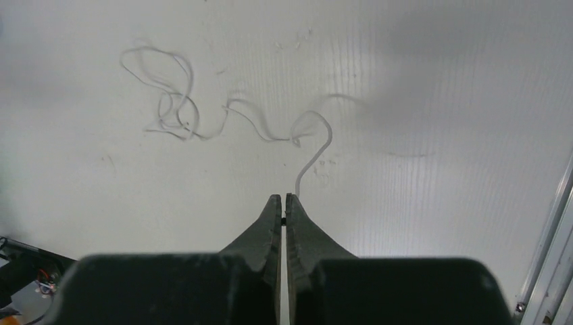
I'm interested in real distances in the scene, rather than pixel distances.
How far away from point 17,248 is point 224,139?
0.662 m

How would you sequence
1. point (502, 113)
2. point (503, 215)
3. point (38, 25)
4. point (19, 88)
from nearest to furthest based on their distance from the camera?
point (502, 113) → point (503, 215) → point (38, 25) → point (19, 88)

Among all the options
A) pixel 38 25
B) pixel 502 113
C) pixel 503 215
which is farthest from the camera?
pixel 38 25

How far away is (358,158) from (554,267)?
7.41 inches

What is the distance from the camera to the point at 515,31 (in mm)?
193

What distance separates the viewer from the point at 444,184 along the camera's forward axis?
0.249 meters

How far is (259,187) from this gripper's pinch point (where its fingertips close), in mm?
179

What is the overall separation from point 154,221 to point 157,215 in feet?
0.051

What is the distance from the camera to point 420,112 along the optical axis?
0.765ft

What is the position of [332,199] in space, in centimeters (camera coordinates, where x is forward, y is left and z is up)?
(29.7, -5.0, -3.8)

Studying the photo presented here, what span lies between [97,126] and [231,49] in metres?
0.237

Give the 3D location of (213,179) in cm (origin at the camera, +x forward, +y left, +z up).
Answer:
(34.8, 8.4, -2.1)

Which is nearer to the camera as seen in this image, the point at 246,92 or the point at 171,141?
the point at 246,92

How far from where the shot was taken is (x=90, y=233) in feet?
1.667

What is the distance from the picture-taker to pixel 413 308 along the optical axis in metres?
0.029

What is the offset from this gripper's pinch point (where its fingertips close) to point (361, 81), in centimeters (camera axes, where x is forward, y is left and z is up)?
(9.2, -6.6, 8.5)

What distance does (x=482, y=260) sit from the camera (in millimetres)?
263

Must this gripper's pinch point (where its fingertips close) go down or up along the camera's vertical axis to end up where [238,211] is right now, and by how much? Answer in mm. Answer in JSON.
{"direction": "down", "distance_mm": 42}

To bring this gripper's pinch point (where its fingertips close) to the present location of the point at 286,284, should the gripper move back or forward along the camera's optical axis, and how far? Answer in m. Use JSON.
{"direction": "back", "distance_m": 0.074}

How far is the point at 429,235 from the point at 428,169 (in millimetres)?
69

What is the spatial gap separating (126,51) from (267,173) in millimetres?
206

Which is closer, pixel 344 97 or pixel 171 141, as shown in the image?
pixel 344 97

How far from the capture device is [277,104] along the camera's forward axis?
0.278 m

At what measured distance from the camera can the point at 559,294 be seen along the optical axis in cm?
24.8

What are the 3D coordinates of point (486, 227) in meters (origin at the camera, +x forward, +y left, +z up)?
(0.250, -0.178, -0.057)

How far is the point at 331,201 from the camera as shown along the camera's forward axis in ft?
0.979

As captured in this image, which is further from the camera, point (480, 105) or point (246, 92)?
point (246, 92)
